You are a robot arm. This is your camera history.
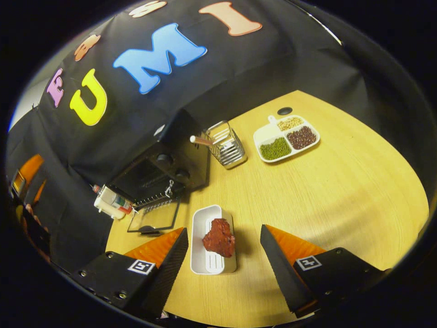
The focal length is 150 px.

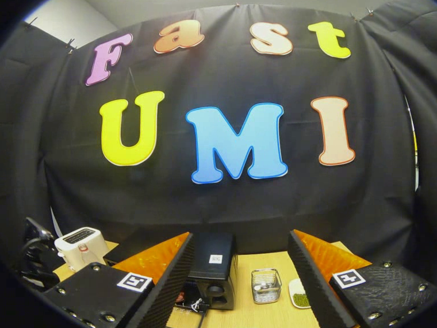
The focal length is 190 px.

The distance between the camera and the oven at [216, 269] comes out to 34.2 cm.
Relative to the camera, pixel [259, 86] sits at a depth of 60.0 cm.
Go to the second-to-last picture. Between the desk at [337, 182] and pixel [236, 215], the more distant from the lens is pixel [236, 215].
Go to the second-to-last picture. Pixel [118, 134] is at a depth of 60.5 cm.
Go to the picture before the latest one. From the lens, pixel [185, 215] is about 35.2 cm away.
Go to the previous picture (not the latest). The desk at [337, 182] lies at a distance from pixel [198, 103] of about 54.6 cm.
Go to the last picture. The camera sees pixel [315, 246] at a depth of 10.5 cm.
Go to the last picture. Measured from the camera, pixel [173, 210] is 65.4 cm away.
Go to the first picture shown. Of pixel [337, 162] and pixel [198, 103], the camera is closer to pixel [337, 162].
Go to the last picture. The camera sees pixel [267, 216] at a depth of 61.5 cm.
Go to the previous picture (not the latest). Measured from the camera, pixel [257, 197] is 26.9 cm away.
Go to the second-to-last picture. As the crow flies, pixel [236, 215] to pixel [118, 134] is 70.5 cm.
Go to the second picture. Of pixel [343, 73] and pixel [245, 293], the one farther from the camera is pixel [343, 73].
